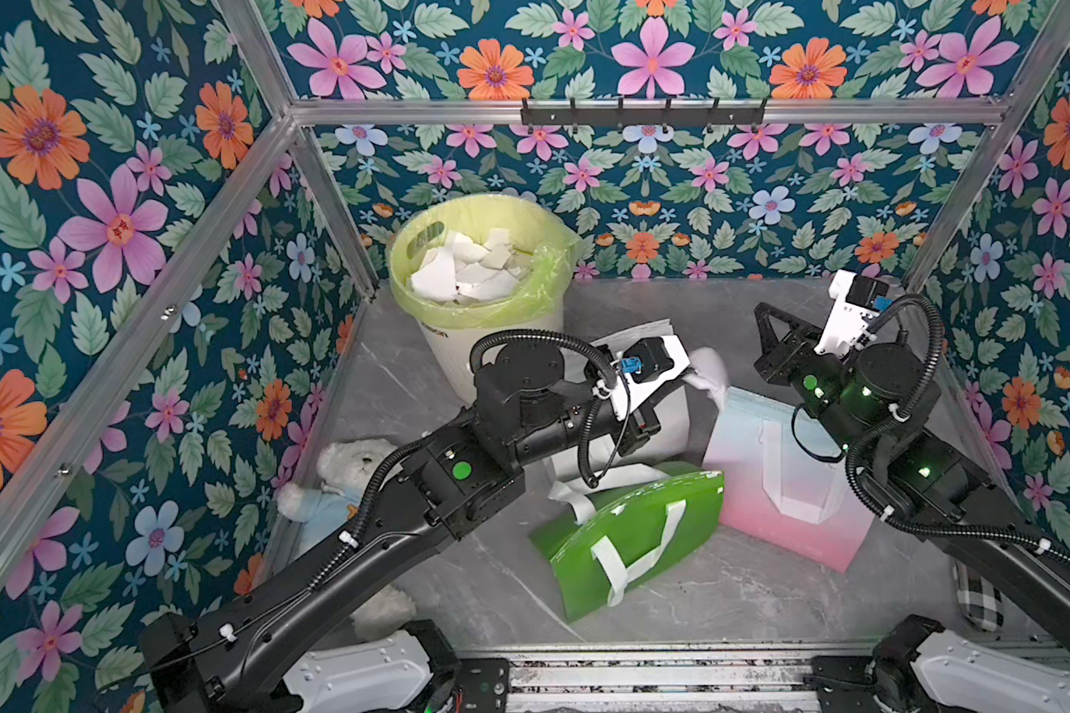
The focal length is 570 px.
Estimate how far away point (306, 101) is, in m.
0.949
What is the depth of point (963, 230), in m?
1.106
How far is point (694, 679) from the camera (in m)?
0.762
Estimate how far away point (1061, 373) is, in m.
0.876
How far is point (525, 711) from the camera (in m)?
0.741
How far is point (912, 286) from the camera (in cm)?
124.7
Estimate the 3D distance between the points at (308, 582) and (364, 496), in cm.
6.8
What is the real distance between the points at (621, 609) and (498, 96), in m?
0.823
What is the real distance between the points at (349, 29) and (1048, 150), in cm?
109.4
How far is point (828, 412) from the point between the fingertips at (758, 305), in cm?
16.3
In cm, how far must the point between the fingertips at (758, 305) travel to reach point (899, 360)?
20.1
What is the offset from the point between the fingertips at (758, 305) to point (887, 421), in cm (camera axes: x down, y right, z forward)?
10.9, 6.1, -19.3
